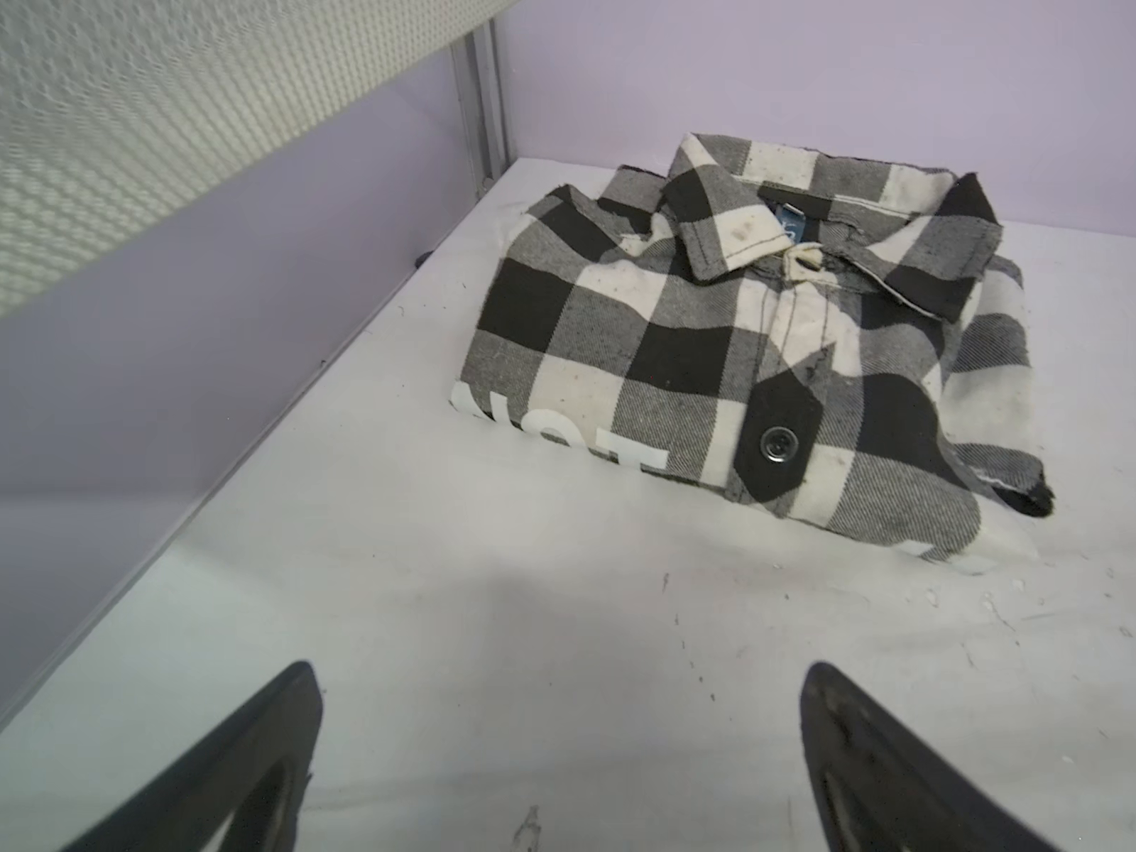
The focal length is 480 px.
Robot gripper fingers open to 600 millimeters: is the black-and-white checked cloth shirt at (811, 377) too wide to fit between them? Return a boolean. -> false
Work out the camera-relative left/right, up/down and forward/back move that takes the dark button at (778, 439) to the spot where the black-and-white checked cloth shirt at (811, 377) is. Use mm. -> right: 16 millimeters / up: 22 millimeters / forward: 7 millimeters
